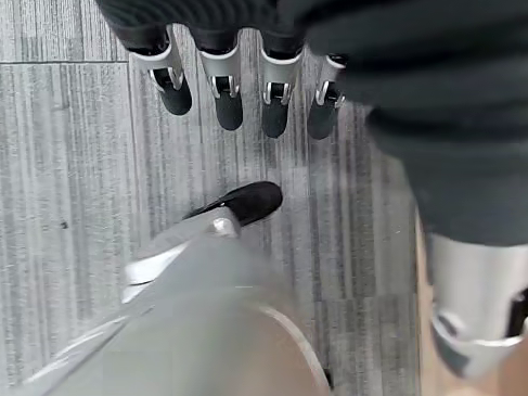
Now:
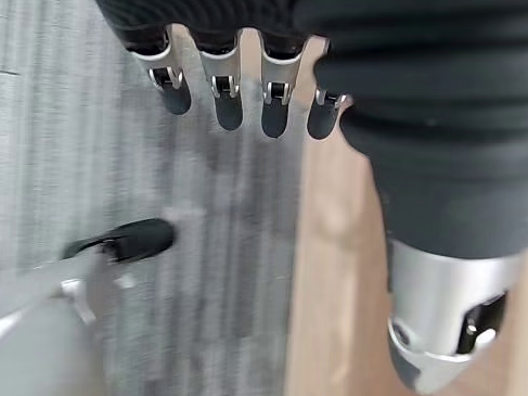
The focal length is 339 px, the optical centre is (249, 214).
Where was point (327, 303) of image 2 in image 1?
hidden
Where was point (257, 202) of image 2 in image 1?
[364, 151]
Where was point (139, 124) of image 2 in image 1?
hidden
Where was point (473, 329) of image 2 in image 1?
on the gripper
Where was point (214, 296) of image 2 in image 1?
[330, 255]
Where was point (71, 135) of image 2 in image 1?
hidden
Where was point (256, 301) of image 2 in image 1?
[376, 258]
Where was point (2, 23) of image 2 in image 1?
hidden
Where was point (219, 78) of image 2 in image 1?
on the gripper
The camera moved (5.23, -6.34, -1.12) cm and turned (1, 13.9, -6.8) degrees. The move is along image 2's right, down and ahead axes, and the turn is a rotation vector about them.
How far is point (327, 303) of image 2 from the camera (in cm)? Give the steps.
In image 1: hidden, so can't triangulate
Depth ≈ 68.5 cm
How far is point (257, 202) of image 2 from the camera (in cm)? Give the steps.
In image 1: (364, 151)
Lens distortion: small
Corrected for the turn = (364, 151) rotated by (-1, -13.9, 6.8) degrees = (284, 169)
Shift in y = 169 - 202 = -33 px
Pixels from centre = 169 - 214 = -45 px
Depth = (focal length * move down - pixels from centre * move ahead) / shift = (339 * (-6.34) - (-45) * (-1.12)) / (-33) = (-2149.26 - 50.4) / (-33) = -2199.66 / (-33) = 66.7 cm
